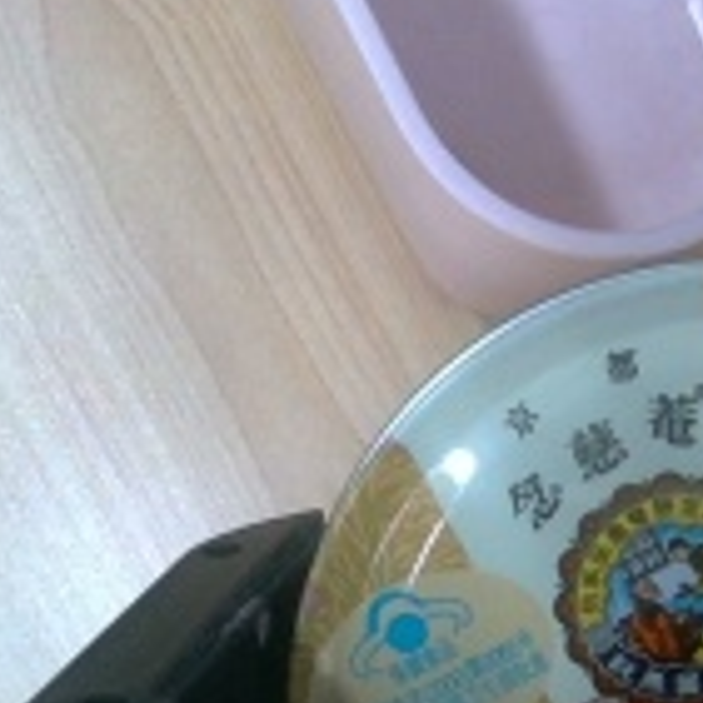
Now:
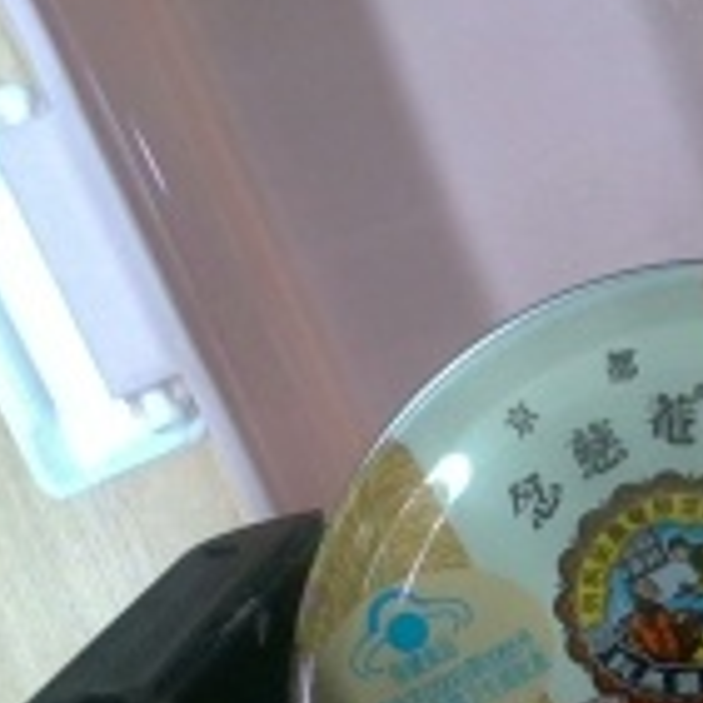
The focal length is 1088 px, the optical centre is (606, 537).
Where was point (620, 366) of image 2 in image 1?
moved
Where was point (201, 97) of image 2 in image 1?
out of view
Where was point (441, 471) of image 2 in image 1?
moved
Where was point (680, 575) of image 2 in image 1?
moved
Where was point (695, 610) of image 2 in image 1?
moved
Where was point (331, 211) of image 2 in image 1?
out of view
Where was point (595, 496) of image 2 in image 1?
moved
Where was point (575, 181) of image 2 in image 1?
out of view
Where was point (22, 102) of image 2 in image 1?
out of view
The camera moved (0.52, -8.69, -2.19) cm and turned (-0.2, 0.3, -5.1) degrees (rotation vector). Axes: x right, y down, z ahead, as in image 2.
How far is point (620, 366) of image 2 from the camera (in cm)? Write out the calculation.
Match in image 1: it moved, so can't triangulate
Depth: about 7.4 cm
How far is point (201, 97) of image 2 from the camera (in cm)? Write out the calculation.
Match in image 1: out of view, so can't triangulate
Depth: about 22.8 cm
